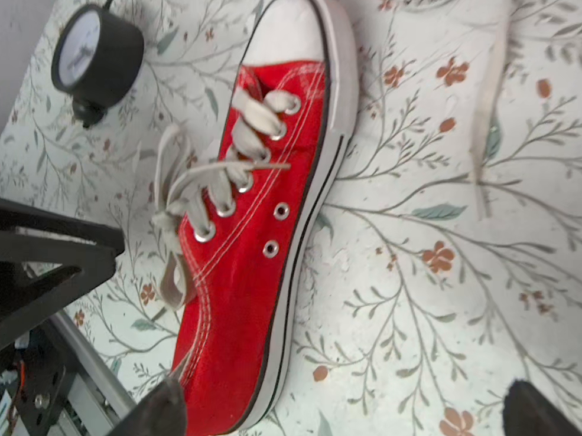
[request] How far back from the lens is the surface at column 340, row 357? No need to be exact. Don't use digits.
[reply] twenty-three centimetres
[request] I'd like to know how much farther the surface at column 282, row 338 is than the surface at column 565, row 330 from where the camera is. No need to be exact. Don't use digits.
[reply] eight centimetres
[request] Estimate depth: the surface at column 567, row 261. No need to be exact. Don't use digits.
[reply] sixteen centimetres
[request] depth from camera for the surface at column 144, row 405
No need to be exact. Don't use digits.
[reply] nine centimetres
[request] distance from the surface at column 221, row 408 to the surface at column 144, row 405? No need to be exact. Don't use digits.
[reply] fourteen centimetres
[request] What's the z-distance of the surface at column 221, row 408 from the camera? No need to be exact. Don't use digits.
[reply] twenty-two centimetres
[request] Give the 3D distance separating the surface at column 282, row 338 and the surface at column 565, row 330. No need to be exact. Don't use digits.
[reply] fourteen centimetres
